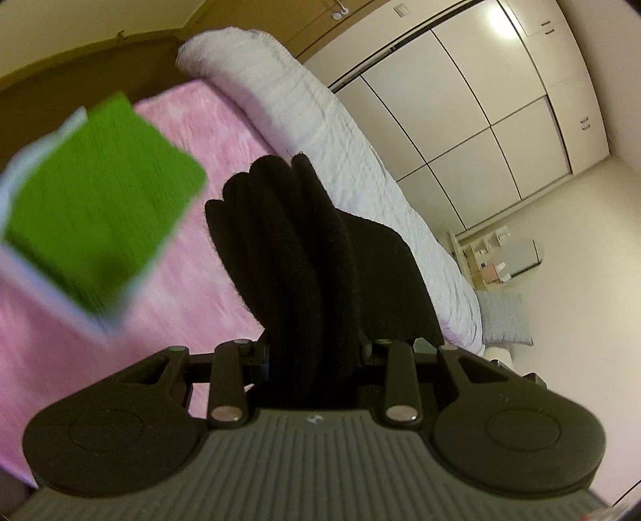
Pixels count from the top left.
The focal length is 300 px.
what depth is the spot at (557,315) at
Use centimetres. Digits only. 149.4
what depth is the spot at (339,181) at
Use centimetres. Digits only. 95.2
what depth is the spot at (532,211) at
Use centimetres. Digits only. 213.5
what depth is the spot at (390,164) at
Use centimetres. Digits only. 224.7
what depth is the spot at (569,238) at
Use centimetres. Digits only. 171.5
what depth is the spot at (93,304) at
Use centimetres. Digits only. 24.0
